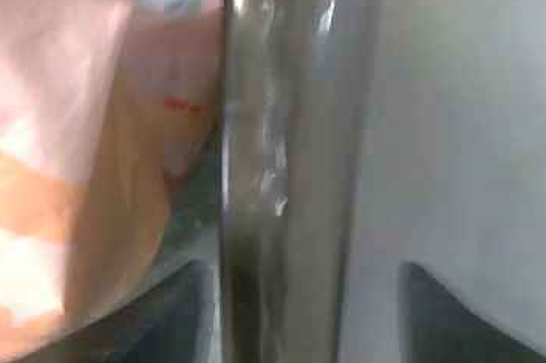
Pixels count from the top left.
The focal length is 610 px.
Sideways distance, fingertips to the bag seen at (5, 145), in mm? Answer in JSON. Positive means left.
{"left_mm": 45}
